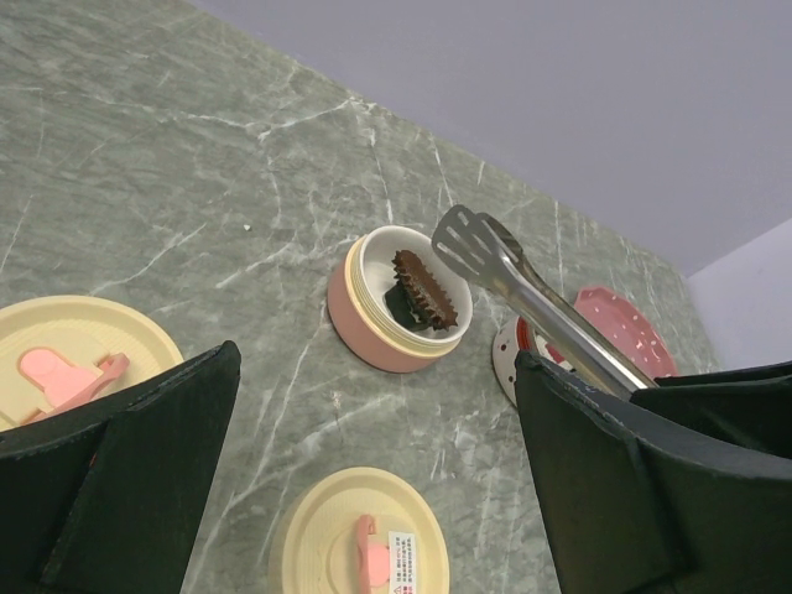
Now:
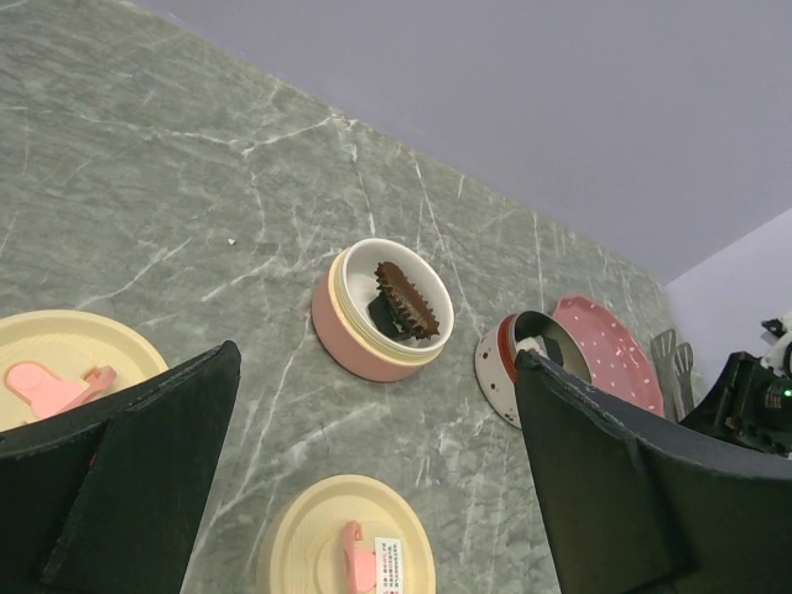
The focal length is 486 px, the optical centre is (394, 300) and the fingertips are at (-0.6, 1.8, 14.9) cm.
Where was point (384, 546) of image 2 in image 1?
[398, 540]
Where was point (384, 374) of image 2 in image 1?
[400, 365]
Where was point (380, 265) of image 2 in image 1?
[398, 253]
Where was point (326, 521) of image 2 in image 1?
[339, 514]
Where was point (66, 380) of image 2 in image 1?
[79, 367]
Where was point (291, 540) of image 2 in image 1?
[304, 532]
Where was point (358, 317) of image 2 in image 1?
[374, 306]
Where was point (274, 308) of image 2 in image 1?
[289, 296]
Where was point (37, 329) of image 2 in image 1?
[50, 315]
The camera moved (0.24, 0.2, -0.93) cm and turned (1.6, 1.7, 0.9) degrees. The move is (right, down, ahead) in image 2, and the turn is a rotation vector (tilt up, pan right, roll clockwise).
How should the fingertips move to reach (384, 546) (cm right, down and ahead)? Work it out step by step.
In image 1: (398, 540)
Lens distortion: small
Without the rotation = (398, 540) rotated by (-1.6, -1.7, -0.9) degrees = (387, 557)
Shift in y = 557 − 546 = 11 px
Pixels from centre = 557 − 300 = 257 px
Depth = (focal length × move down − pixels from centre × move ahead) ÷ shift = (486 × 0.2 − 257 × (-0.93)) ÷ 11 = (97.2 − (-239.01)) ÷ 11 = 336.21 ÷ 11 = 30.6 cm
Right of the camera ≈ -0.6 cm
Down from the camera ≈ 15.7 cm
From the fingertips = (right, down, depth) − fingertips = (-0.6, 15.7, 30.6) − (-0.6, 1.8, 14.9) = (0.0, 13.9, 15.7) cm
Between the fingers? no
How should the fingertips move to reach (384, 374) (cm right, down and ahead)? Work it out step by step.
In image 1: (400, 365)
Lens distortion: small
Without the rotation = (400, 365) rotated by (-1.6, -1.7, -0.9) degrees = (387, 379)
Shift in y = 379 − 374 = 5 px, too small to triangulate
Depth ≈ 38.6 cm
Right of the camera = (x − centre x) × depth ÷ focal length = (384 − 394) × 38.6 ÷ 486 = -0.8 cm
Down from the camera = (y − centre y) × depth ÷ focal length = (374 − 300) × 38.6 ÷ 486 = 5.9 cm
From the fingertips = (right, down, depth) − fingertips = (-0.8, 5.9, 38.6) − (-0.6, 1.8, 14.9) = (-0.2, 4.1, 23.7) cm
Between the fingers? no
